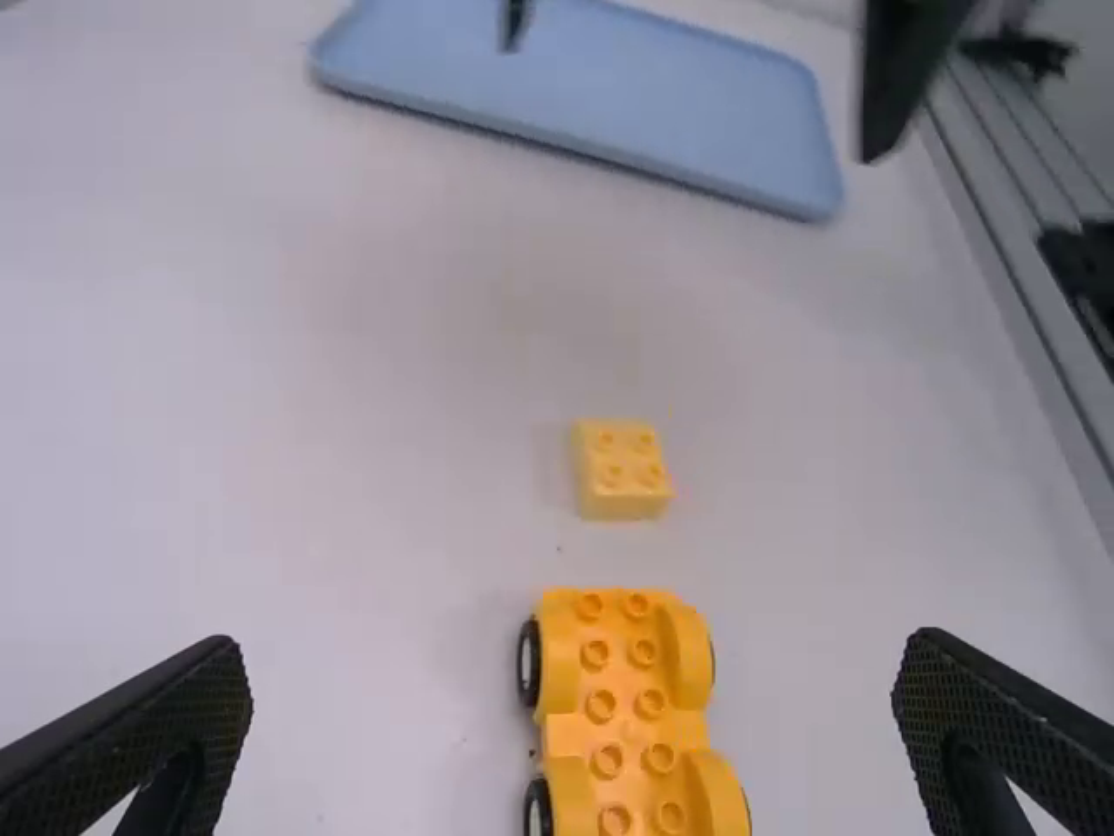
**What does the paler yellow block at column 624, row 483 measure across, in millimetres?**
37

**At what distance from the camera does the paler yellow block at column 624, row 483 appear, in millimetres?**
269

